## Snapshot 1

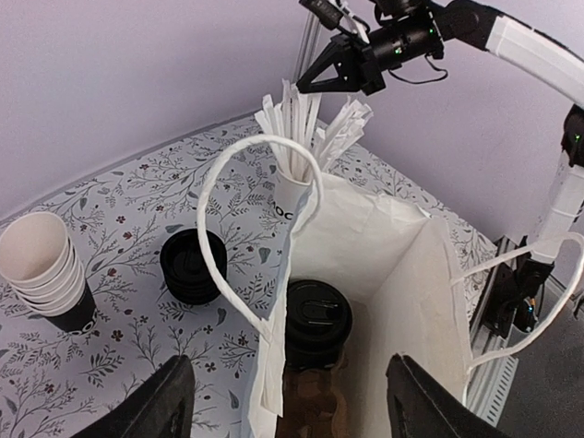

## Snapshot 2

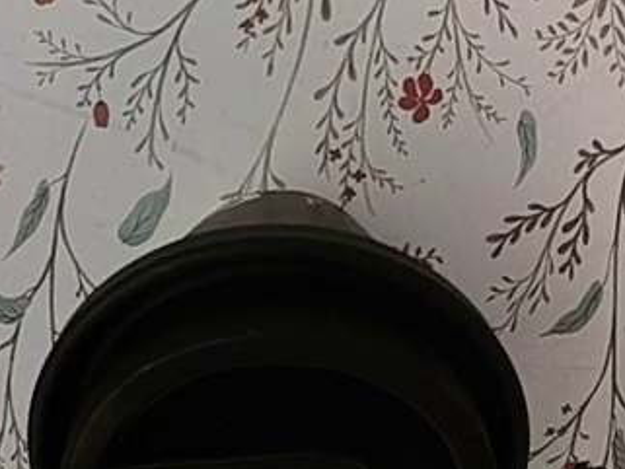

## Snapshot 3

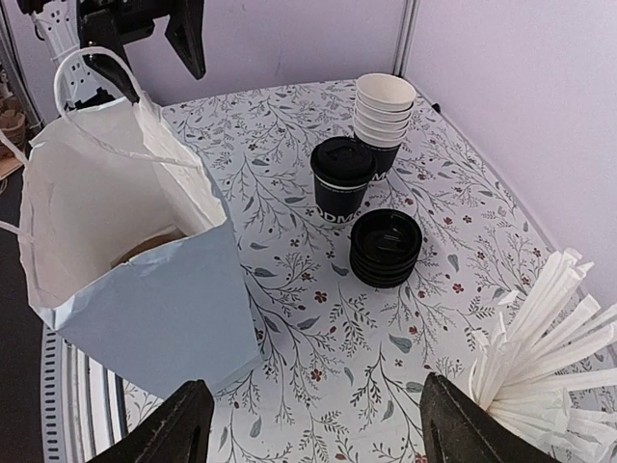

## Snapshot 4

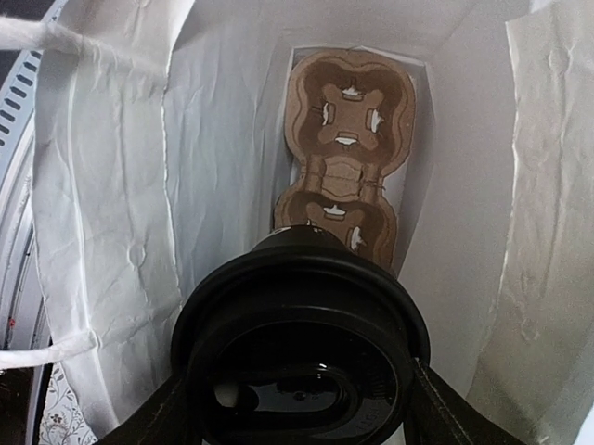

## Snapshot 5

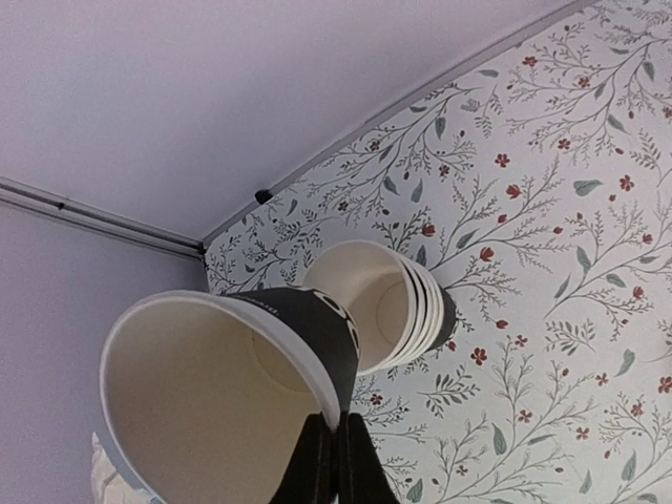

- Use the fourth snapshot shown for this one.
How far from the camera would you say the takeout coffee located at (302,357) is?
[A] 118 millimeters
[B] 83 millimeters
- [B]
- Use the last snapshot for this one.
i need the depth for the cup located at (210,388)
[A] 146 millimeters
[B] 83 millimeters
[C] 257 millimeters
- [A]
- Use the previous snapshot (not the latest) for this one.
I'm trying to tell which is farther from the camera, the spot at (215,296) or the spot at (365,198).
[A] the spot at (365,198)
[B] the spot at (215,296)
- [A]
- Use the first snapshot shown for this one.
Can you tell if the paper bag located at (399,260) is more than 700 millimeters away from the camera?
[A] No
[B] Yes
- [A]
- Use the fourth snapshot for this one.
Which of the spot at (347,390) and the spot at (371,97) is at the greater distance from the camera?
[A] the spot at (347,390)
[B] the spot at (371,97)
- [B]
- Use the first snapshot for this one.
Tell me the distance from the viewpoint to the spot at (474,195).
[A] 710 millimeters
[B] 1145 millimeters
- [A]
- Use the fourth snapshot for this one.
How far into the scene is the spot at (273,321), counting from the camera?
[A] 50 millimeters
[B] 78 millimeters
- [B]
